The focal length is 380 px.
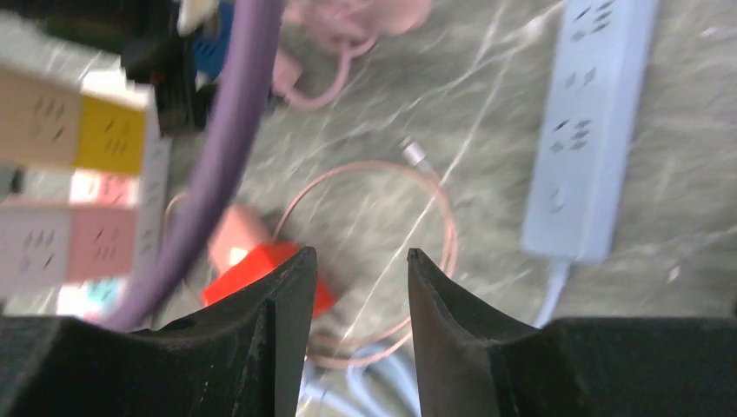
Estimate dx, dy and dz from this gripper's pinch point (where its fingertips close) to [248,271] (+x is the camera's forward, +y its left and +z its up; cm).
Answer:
(9.9, 7.8, -2.4)

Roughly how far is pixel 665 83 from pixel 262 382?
290 millimetres

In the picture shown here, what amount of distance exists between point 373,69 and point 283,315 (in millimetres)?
243

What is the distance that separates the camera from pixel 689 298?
23.3 cm

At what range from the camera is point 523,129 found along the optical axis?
10.33 inches

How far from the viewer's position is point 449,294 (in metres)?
0.094

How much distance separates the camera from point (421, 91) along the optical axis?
0.283 meters

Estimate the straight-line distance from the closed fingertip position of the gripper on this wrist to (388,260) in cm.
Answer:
13.9

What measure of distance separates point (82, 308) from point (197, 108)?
0.857ft

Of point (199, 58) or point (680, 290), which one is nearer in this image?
point (680, 290)

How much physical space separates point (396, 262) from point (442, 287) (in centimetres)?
18.6

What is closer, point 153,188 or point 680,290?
point 680,290

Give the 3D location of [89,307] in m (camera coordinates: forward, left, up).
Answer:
(0.324, 0.248, -0.088)

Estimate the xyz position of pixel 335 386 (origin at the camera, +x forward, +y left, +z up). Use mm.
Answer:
(294, 31, -140)

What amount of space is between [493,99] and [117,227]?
1.000 ft

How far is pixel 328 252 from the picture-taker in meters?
0.299

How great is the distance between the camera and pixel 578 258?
0.249 m

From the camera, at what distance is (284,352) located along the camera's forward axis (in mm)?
92

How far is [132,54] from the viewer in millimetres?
177

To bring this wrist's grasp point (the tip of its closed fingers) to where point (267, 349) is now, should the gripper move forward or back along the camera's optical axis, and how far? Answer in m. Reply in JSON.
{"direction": "back", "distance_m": 0.072}

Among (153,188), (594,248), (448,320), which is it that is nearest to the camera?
(448,320)

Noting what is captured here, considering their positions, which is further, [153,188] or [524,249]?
[153,188]

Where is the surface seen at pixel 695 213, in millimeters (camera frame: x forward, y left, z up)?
(233, -201, -4)

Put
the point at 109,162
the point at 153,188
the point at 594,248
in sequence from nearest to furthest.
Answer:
the point at 594,248 → the point at 109,162 → the point at 153,188

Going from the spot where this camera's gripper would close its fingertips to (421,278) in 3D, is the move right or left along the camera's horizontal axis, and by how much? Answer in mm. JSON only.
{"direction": "right", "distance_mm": 19}

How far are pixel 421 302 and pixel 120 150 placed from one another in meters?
0.299

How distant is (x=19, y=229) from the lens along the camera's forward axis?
0.222 m
